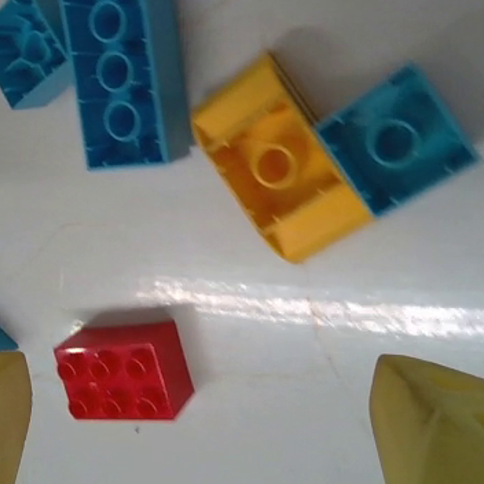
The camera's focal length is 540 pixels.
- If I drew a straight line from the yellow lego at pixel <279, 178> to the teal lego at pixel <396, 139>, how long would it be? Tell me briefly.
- Roughly 3.5 centimeters in a straight line.
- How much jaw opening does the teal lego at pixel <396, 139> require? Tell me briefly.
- I'd estimate 3.1 centimeters.
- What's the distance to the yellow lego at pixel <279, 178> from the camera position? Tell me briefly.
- Approximately 16.2 centimeters.
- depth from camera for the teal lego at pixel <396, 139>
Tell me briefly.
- It's about 14.7 centimeters away.
